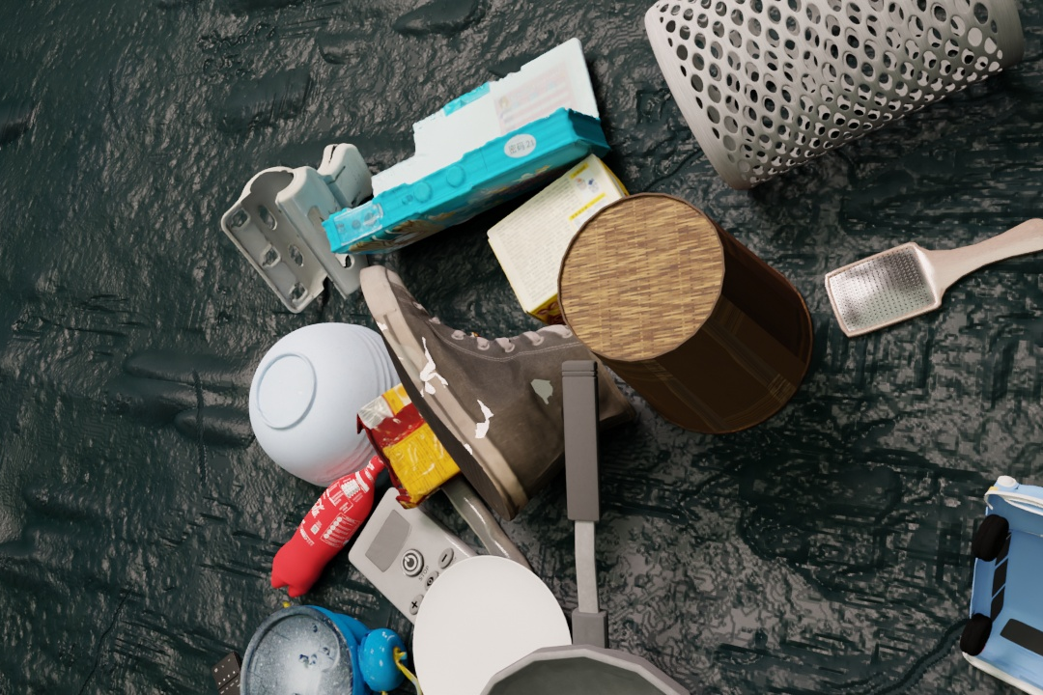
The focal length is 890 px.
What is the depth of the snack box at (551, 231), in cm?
68.3
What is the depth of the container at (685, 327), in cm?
57.1
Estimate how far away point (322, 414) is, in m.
0.74
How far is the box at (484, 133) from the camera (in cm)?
73.8
